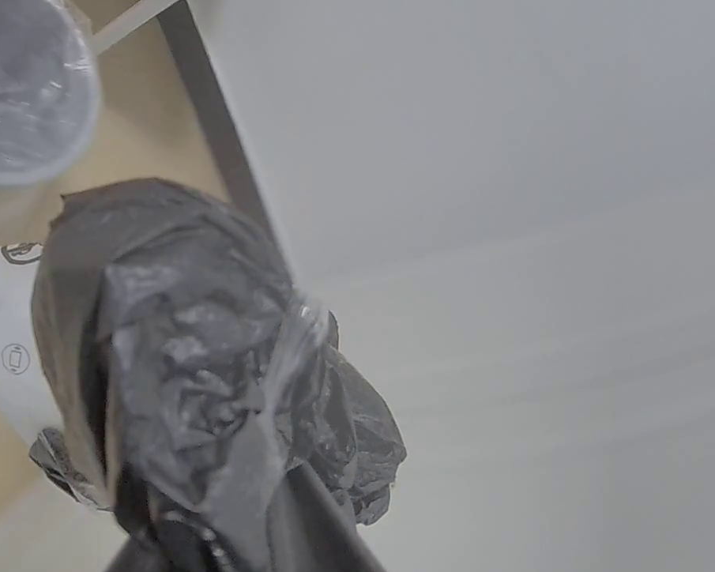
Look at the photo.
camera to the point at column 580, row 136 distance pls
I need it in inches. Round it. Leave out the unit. 31
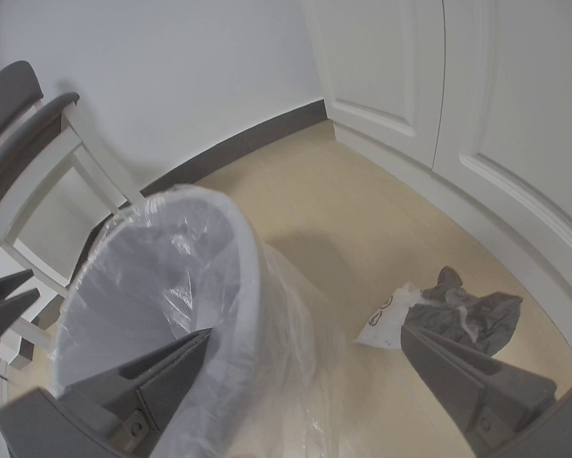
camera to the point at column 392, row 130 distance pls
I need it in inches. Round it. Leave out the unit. 13
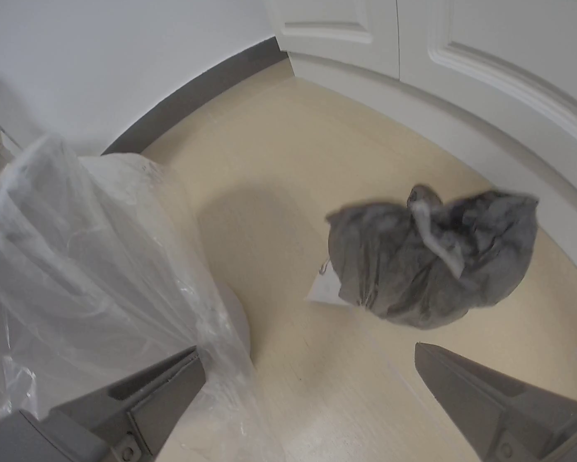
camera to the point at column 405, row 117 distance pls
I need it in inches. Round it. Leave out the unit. 12
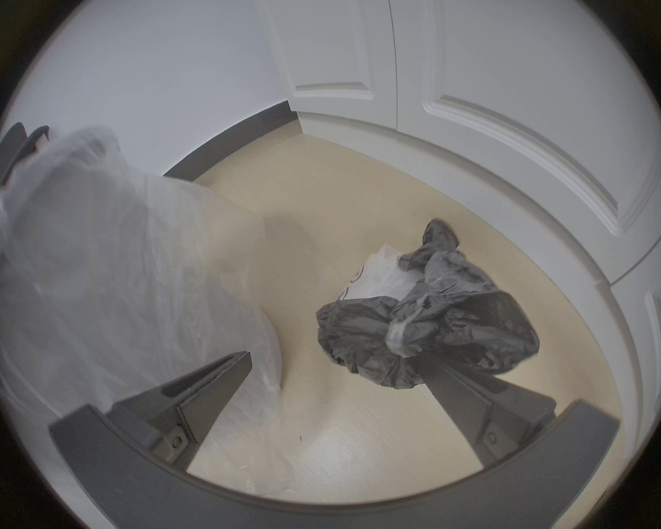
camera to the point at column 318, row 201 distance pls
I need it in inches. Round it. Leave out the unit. 13
